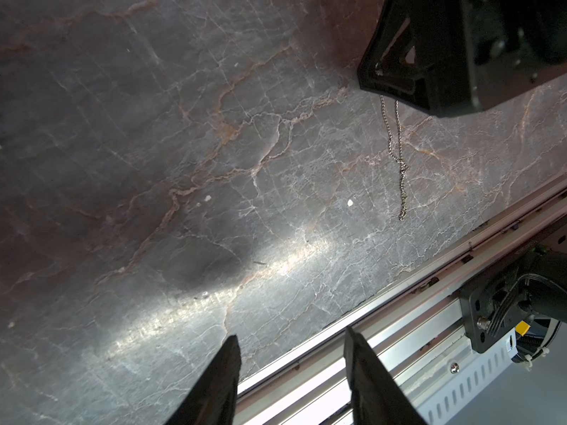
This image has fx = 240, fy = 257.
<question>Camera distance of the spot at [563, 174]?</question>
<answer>~26.9 cm.</answer>
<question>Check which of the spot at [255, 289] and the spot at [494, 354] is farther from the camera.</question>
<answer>The spot at [494, 354].</answer>
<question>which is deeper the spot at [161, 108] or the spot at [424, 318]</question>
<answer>The spot at [424, 318].</answer>
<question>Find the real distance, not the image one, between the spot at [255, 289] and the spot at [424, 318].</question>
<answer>~16.5 cm.</answer>
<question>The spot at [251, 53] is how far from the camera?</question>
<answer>~14.7 cm.</answer>
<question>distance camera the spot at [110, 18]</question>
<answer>~12.5 cm.</answer>
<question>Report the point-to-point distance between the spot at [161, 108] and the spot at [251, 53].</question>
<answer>~6.2 cm.</answer>
